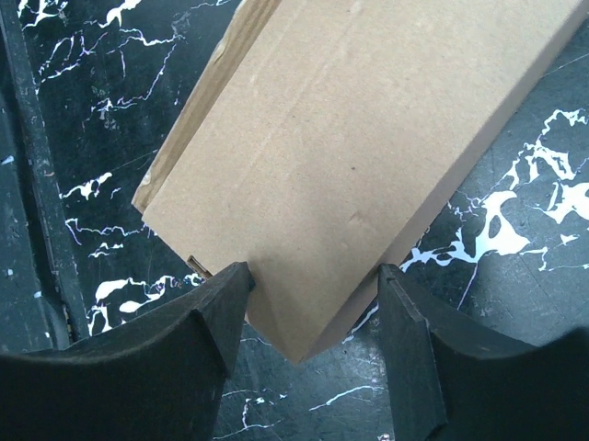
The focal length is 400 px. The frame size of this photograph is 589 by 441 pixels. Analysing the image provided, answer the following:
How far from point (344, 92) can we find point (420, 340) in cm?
9.4

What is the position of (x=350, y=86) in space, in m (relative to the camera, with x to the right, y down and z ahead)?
(0.020, -0.047, 0.139)

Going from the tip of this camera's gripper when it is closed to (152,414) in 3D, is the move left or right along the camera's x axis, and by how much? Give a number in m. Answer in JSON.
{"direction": "left", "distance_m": 0.030}

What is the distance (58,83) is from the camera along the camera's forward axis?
0.274 metres

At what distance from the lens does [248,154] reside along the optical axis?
15.5 centimetres

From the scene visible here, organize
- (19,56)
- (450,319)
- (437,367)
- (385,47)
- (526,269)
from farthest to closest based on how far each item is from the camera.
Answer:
1. (19,56)
2. (526,269)
3. (385,47)
4. (450,319)
5. (437,367)

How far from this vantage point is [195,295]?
110mm

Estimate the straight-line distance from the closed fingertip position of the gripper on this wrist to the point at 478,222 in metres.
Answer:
0.080

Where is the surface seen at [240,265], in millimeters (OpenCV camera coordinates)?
(-18, 16, 140)

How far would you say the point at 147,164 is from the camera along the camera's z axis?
0.796 feet

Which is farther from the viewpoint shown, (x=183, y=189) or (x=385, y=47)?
(x=183, y=189)

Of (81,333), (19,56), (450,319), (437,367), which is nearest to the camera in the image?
(437,367)

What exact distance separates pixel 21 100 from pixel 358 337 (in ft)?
0.904

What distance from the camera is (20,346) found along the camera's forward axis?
284 millimetres

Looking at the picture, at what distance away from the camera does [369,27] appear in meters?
0.137

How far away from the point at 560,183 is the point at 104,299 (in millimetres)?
254

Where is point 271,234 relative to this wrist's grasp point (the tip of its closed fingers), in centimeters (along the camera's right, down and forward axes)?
(-1.5, -1.4, 0.1)

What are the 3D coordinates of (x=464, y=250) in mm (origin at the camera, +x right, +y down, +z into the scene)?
(76, 13, 172)

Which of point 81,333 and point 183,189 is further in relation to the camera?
point 81,333

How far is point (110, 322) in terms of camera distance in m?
0.250

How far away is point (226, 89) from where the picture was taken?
0.160 metres

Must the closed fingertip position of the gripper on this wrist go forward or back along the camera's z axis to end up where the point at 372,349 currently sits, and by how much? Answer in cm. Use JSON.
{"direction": "forward", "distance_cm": 3.8}

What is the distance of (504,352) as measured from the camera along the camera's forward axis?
6.1 centimetres

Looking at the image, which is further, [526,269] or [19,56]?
[19,56]

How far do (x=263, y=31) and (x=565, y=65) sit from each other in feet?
0.413

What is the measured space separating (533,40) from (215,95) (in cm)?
11.4

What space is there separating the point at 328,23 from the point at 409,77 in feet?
0.121
